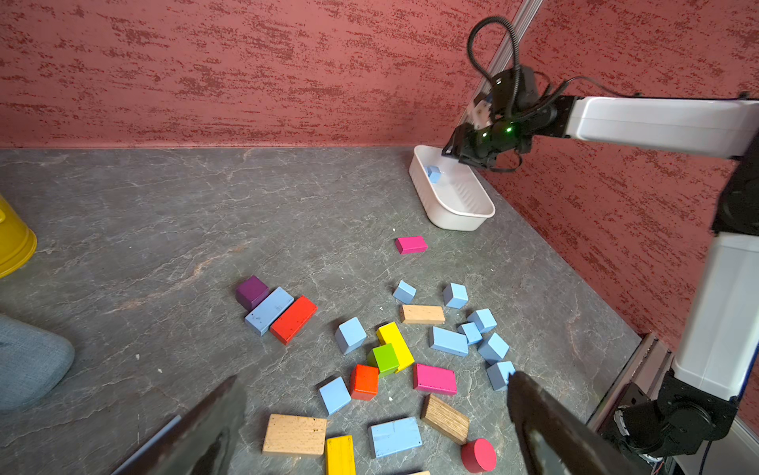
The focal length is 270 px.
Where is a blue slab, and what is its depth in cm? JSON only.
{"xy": [275, 304], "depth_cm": 36.6}
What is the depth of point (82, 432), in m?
0.247
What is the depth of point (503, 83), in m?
0.483
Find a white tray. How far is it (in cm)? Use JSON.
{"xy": [454, 215], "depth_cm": 58.1}
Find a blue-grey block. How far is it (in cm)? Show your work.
Pixel: (446, 340)
Endpoints: (429, 336), (467, 347)
Apparent size = √((467 − 429)² + (347 − 336)²) = 40 px
Real size ≈ 6.6 cm
Distance from the camera = focal length × real size / apparent size = 270 × 6.6 / 40 = 44.5 cm
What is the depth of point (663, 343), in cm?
61.5
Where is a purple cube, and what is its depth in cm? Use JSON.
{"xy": [251, 292], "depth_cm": 35.0}
